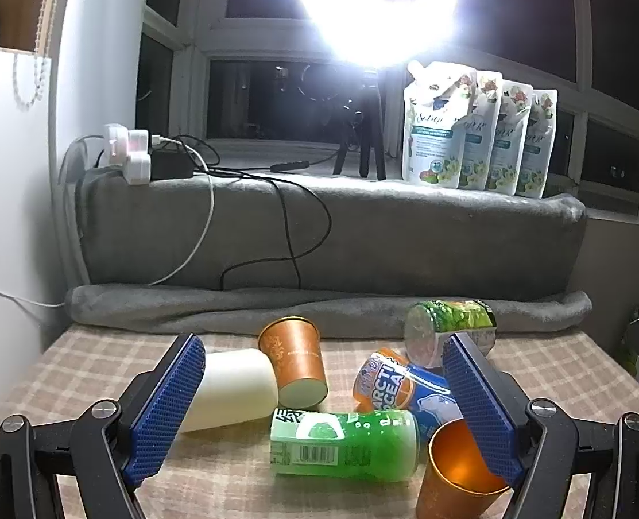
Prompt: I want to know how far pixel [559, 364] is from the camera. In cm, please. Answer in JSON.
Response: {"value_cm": 39.9}

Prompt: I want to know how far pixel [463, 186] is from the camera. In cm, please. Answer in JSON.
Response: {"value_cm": 57.8}

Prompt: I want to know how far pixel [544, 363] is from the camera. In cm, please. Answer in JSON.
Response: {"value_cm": 40.6}

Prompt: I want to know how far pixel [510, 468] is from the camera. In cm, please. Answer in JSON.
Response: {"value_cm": 6.3}

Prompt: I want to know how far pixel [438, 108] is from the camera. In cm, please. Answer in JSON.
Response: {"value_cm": 52.9}

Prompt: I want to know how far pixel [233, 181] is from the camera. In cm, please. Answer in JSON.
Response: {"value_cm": 44.1}

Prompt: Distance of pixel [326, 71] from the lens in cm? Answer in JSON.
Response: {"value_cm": 108.3}

